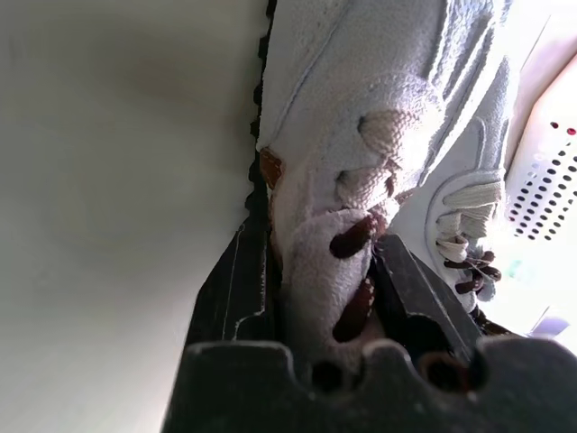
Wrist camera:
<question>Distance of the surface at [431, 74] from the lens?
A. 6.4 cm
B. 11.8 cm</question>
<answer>A.</answer>
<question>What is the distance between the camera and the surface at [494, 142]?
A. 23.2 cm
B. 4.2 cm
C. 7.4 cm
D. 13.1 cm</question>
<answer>D.</answer>
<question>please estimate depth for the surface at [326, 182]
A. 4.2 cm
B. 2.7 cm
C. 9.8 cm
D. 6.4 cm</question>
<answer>D.</answer>
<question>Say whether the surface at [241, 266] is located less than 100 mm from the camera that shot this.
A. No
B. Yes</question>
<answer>B.</answer>
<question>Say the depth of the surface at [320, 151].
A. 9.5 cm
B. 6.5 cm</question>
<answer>B.</answer>
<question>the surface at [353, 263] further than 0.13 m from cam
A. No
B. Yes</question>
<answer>A.</answer>
